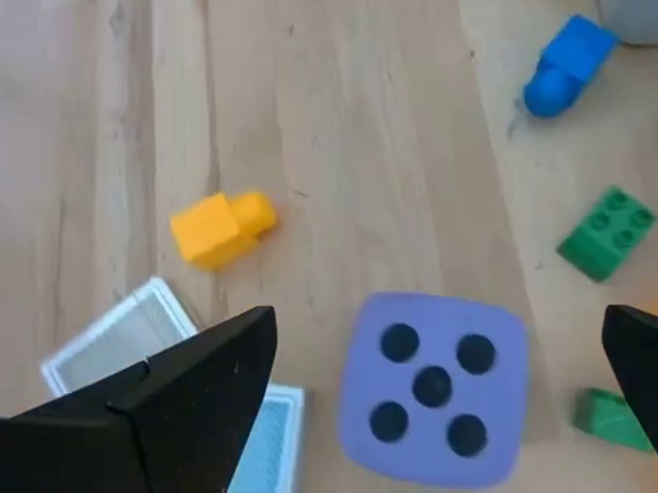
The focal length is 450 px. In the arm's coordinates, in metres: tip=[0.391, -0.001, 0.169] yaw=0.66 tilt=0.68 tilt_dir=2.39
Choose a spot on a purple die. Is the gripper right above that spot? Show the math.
Purple die: pixel (431, 410)
Spot straight below the gripper: (445, 352)
Gap right in the image ≈ -0.007 m
Gap up in the image ≈ -0.024 m
Image right, in the arm's axes = (cos(yaw), sin(yaw)) = (cos(0.66), sin(0.66)) = (0.790, 0.613)
Image up, in the arm's axes = (-sin(yaw), cos(yaw)) = (-0.613, 0.790)
Move = gap right · image right + gap up · image up = -0.007 · (0.790, 0.613) + (-0.024) · (-0.613, 0.790) = (0.009, -0.023) m
Goal = tip + move = (0.391, -0.001) + (0.009, -0.023) = (0.400, -0.024) m
Length of the move = √(0.009² + (-0.023)²) = 0.025 m
Lined up (within 0.02 m)? 0.025 ≥ 0.02, so no
